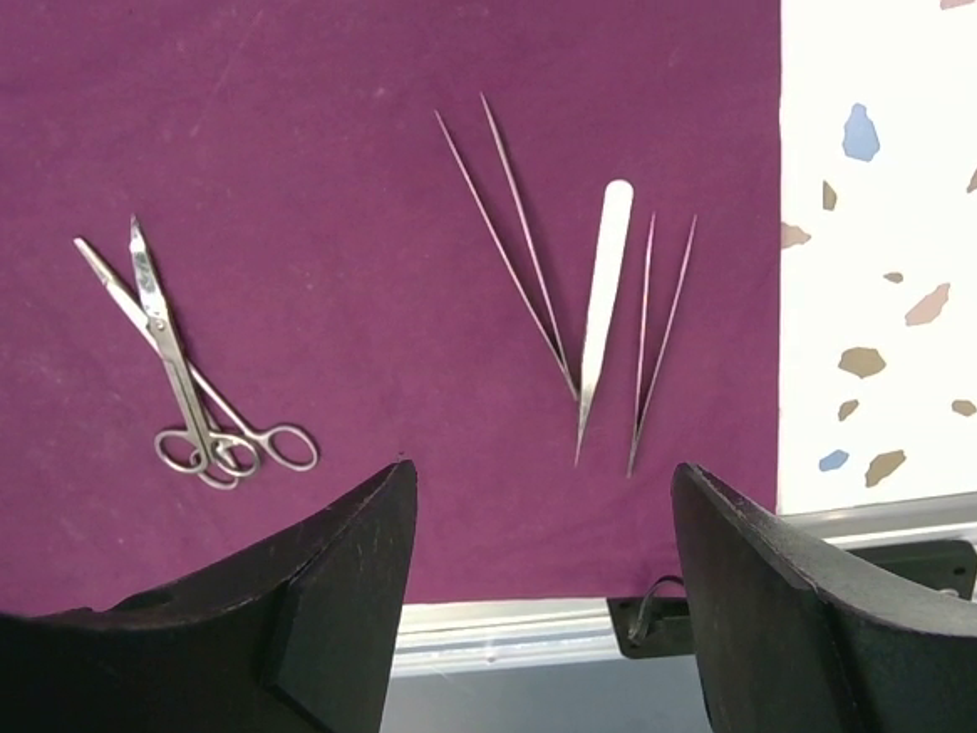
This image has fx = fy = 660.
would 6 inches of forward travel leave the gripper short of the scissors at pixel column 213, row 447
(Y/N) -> N.
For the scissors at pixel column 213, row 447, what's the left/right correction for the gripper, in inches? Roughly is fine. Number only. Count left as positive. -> 7
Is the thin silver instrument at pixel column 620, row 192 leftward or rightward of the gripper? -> right
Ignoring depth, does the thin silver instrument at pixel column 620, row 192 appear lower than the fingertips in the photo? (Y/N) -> N.
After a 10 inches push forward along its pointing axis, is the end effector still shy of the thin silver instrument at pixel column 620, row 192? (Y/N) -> N.
